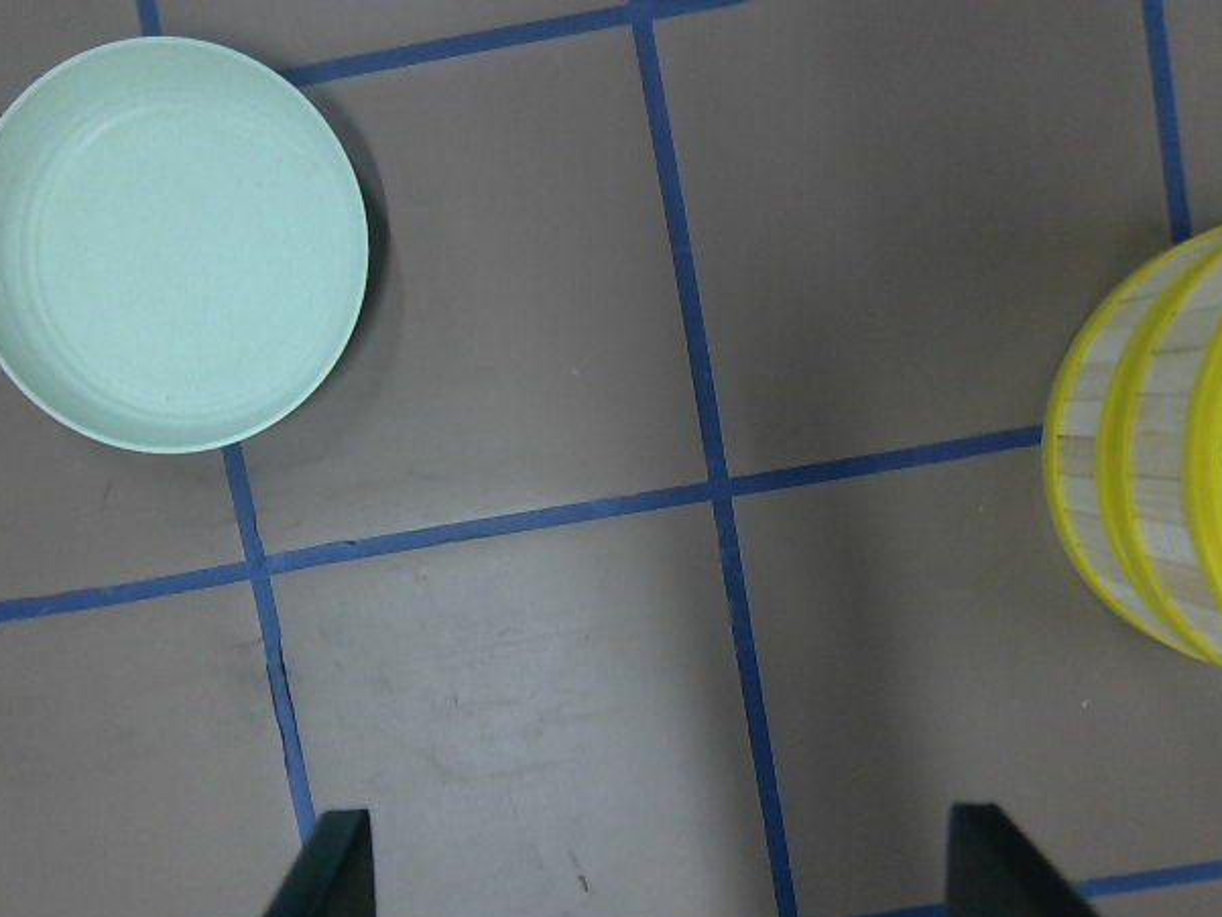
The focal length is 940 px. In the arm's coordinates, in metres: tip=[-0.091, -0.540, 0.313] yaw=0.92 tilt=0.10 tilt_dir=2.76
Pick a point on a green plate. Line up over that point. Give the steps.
Green plate: at (165, 222)
Going straight down, the gripper lands at: (628, 594)
Offset right in the picture: about -0.227 m
Offset up in the picture: about 0.191 m
Picture right, in the arm's axes = (cos(yaw), sin(yaw)) = (cos(0.92), sin(0.92)) = (0.606, 0.796)
Picture up, in the arm's axes = (-sin(yaw), cos(yaw)) = (-0.796, 0.606)
Move = offset right * picture right + offset up * picture up = -0.227 * (0.606, 0.796) + 0.191 * (-0.796, 0.606) = (-0.290, -0.065) m
Target = tip + move = (-0.091, -0.540) + (-0.290, -0.065) = (-0.381, -0.605) m
Distance to move = sqrt((-0.290)^2 + (-0.065)^2) = 0.297 m
Already lined up (within 0.02 m)? 0.297 >= 0.02, so no
